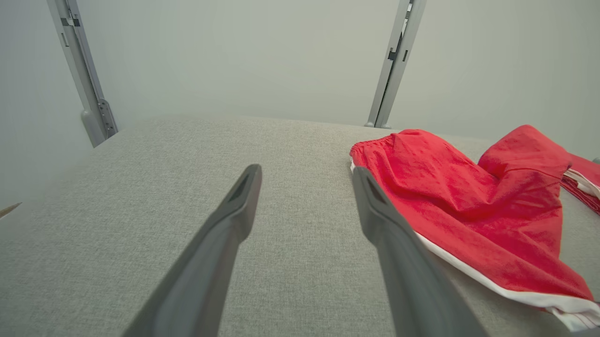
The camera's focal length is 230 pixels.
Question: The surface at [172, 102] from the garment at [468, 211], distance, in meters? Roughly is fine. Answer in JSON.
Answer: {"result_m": 0.90}

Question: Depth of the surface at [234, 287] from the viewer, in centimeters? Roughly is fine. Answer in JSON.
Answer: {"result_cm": 19}

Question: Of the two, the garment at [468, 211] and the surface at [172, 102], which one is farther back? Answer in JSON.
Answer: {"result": "surface at [172, 102]"}

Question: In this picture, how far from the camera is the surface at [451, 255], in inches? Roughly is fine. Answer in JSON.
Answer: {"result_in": 8}

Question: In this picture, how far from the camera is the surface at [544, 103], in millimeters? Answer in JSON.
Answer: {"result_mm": 819}

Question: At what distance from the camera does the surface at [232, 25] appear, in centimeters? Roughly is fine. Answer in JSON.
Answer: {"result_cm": 69}

